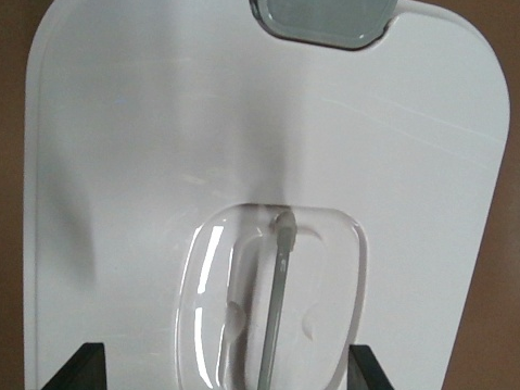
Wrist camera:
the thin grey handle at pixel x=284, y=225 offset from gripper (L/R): Right: 2.6cm
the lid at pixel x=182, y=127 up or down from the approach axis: Up
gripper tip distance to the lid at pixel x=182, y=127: 10.1cm
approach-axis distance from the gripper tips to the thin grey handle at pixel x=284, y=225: 4.4cm
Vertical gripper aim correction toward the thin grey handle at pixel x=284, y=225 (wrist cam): Up
